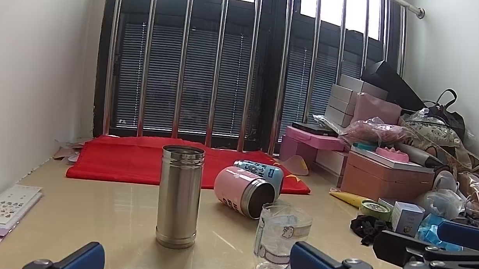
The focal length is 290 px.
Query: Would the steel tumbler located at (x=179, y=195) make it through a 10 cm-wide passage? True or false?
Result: true
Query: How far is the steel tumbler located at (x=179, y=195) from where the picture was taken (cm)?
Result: 41.8 cm
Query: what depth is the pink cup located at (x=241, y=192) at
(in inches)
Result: 21.8 in
